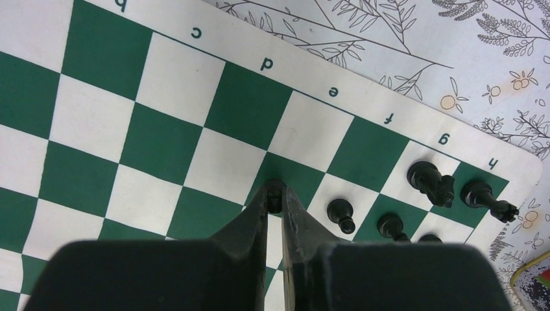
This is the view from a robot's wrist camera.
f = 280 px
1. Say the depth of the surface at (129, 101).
~14.5 centimeters.
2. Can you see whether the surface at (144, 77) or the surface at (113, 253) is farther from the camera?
The surface at (144, 77).
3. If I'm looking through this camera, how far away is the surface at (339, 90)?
~14.9 centimeters.
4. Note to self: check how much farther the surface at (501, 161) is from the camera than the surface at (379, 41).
~2.5 centimeters.
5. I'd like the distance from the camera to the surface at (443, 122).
~15.9 centimeters.
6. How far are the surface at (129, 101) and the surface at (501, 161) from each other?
~21.7 centimeters.
